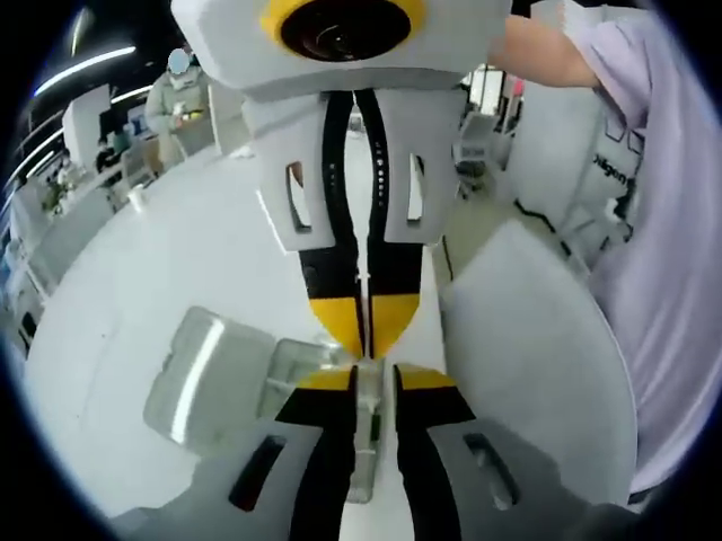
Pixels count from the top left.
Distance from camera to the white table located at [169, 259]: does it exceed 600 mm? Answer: No
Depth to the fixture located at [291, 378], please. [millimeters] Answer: 209 mm
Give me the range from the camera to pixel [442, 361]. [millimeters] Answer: 277 mm
